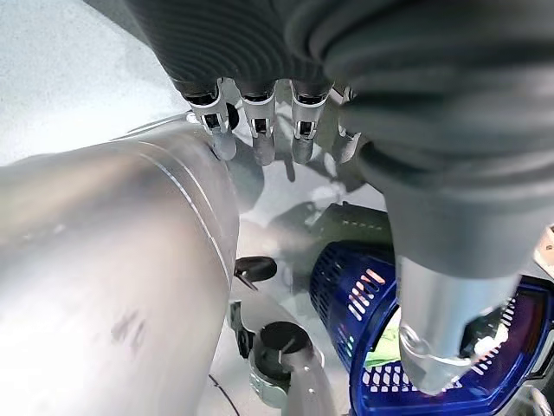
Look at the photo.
How far away does pixel 84,64 sit from the point where this was shot in m? Digits only.
0.524
Depth-wise, pixel 505,388 or pixel 18,217: which comes first?
pixel 18,217
Taking pixel 95,280 as the closer one, how much farther is pixel 83,17 in m? Digits only.
0.395
Judging from the image, how far is pixel 83,17 from pixel 18,217 in m? Digits only.
0.614
How far does the camera sit from pixel 352,180 in m? Digits only.
0.729
Quick check: how far is pixel 352,180 from pixel 16,269 in m? Digits only.
0.715
